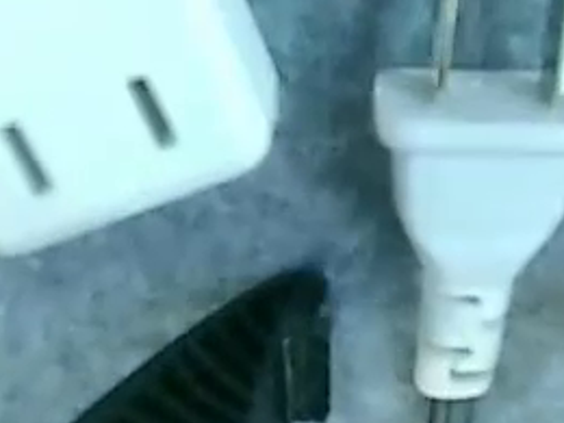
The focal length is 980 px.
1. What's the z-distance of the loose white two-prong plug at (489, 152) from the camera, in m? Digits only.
0.093
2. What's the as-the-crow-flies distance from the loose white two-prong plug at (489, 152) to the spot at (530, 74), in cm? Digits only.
1.4
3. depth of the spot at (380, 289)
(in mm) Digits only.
117
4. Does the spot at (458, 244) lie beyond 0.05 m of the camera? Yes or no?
Yes
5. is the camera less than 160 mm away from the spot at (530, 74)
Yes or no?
Yes
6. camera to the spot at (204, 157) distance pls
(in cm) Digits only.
9.1
